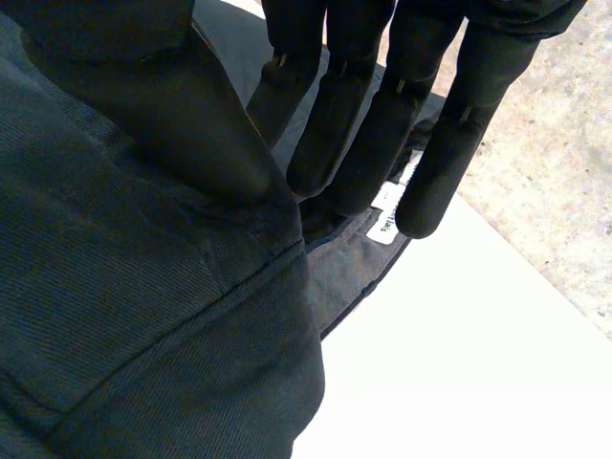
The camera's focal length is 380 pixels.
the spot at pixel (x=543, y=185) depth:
53 cm
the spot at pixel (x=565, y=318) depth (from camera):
47 cm
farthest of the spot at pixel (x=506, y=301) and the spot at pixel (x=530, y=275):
the spot at pixel (x=530, y=275)
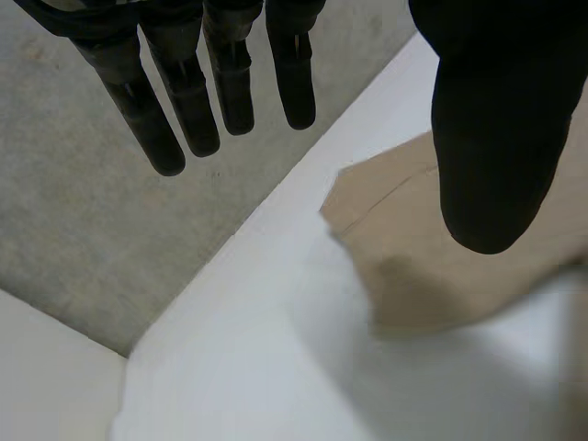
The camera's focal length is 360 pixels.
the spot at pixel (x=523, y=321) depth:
21 cm
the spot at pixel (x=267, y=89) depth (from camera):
64 cm
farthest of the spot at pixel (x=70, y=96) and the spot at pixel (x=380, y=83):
the spot at pixel (x=380, y=83)
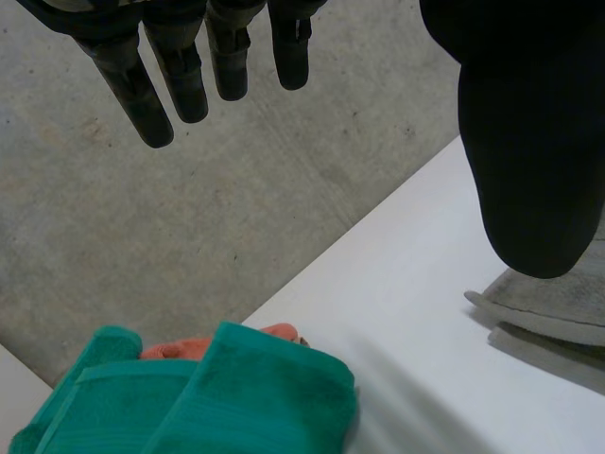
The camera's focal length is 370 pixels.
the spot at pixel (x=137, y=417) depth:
29 cm
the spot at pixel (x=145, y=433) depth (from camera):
28 cm
